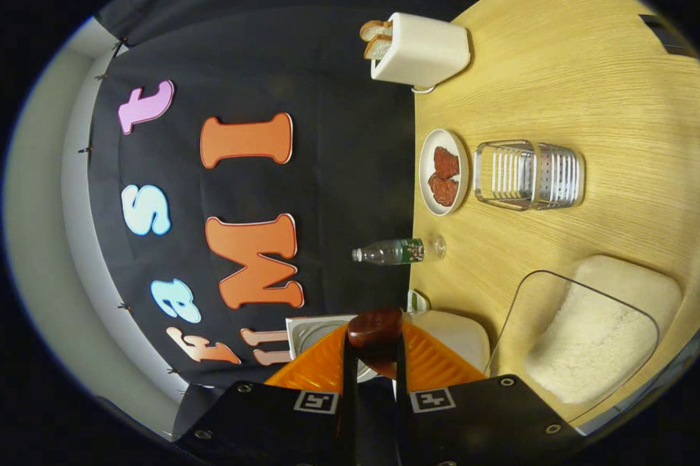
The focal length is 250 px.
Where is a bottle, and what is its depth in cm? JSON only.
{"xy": [398, 251], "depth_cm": 54.2}
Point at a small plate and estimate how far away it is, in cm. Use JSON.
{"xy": [440, 137], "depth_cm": 49.9}
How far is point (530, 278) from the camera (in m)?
0.30
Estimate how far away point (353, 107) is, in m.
0.68
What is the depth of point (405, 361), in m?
0.09
